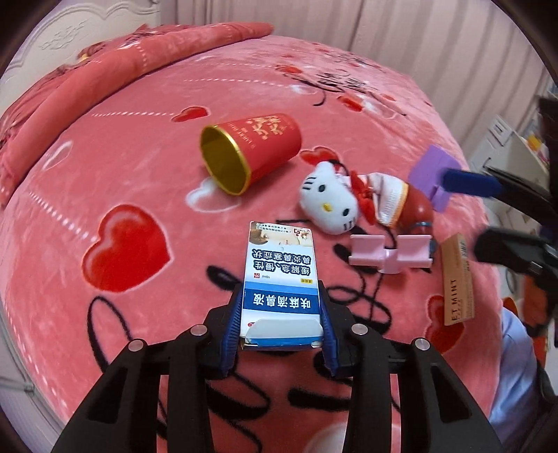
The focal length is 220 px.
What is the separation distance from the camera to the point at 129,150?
221 mm

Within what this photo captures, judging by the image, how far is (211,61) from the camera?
480 millimetres

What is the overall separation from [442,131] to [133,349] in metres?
0.692

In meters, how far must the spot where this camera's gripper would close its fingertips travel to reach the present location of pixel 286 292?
0.033

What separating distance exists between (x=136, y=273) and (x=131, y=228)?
0.047 m

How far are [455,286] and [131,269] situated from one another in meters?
0.289

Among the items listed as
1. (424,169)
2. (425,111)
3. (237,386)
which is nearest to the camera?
(237,386)

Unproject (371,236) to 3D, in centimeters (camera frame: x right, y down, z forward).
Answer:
(7.6, -0.3, 16.1)

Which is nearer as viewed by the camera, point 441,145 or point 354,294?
point 354,294

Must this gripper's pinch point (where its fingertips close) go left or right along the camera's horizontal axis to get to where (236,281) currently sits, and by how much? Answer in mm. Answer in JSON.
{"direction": "left", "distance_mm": 29}

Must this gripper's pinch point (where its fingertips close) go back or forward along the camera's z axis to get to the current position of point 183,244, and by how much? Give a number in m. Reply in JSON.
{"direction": "forward", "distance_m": 0.031}

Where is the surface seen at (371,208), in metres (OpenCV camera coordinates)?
(0.077, -0.026, 0.162)

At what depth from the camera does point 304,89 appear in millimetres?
363

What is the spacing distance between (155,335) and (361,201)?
0.188 metres

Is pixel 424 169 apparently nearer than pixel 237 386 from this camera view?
No

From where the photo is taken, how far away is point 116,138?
0.236m

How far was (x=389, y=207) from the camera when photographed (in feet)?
0.603

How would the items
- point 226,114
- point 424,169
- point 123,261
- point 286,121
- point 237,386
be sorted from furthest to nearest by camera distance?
point 226,114, point 424,169, point 286,121, point 123,261, point 237,386

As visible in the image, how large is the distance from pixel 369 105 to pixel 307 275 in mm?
441

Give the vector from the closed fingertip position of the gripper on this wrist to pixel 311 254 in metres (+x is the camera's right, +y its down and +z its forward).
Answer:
(0.019, -0.027, -0.013)

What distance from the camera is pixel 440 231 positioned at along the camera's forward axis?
19.8 cm

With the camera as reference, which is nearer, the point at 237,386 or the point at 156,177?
the point at 237,386

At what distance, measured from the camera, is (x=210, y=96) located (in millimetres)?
312

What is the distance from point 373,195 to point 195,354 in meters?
0.196

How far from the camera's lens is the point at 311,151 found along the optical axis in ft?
0.788

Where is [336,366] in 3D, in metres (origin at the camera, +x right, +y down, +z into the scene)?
(0.022, 0.046, 0.066)

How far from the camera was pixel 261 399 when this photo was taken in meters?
0.111
